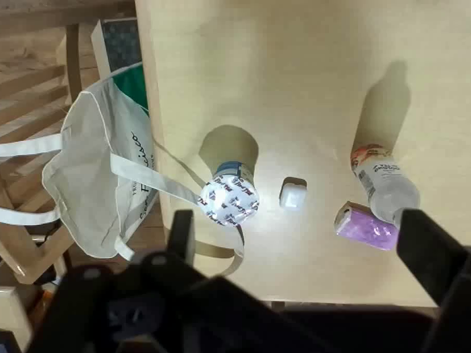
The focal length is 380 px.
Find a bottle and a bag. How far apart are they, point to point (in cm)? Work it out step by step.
Bottle: pixel (392, 192), depth ≈ 50.8 cm
Bag: pixel (102, 166), depth ≈ 78.1 cm
Gap across the image ≈ 48.0 cm
Depth gap = 78.1 - 50.8 = 27.3 cm
Straight-line distance = √(gap across the image² + depth gap²) = √(48.0² + 27.3²) = 55.2 cm
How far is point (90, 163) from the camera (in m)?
0.773
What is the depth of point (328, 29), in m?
0.563
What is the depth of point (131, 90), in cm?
70.6
